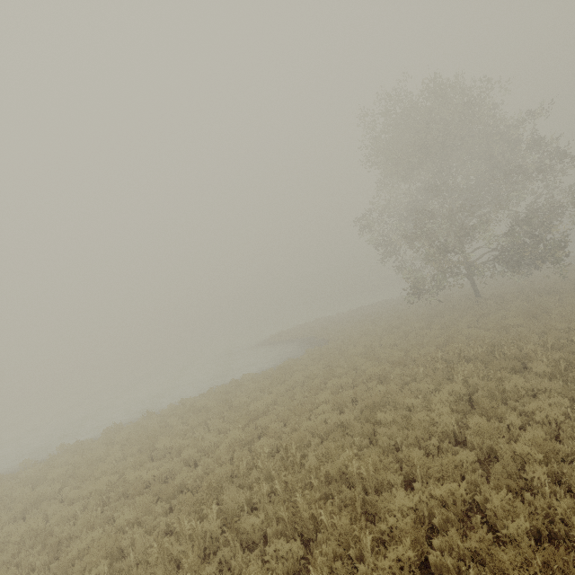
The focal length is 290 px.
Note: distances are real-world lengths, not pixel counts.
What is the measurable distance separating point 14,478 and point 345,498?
1516 cm

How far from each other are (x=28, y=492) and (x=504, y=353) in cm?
1909

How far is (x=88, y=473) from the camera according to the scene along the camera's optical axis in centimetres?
1040

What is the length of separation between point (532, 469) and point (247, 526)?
5.61m

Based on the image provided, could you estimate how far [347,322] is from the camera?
97.0 ft

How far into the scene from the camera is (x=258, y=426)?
10266mm

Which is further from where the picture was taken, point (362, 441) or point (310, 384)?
point (310, 384)

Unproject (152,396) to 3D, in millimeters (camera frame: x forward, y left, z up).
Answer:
(23391, 11001, -8881)

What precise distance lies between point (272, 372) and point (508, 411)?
11873 millimetres

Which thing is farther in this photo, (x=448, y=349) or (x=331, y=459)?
(x=448, y=349)

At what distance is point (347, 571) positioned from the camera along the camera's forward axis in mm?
4699

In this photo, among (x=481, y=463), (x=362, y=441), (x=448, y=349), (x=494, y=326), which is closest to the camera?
(x=481, y=463)

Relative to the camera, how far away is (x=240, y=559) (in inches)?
209

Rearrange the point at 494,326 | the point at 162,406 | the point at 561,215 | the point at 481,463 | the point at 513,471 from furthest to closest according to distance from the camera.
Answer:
the point at 561,215, the point at 162,406, the point at 494,326, the point at 481,463, the point at 513,471

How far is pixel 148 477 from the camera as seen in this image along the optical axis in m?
8.96

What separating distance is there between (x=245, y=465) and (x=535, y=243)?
21003 millimetres

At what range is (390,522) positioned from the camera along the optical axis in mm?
5035

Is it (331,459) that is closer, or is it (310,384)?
(331,459)

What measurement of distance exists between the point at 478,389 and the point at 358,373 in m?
5.54

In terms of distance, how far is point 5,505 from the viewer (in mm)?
10266

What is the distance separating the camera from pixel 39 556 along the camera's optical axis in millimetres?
7039

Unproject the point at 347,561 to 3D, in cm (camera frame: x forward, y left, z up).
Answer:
(496, -103, -474)
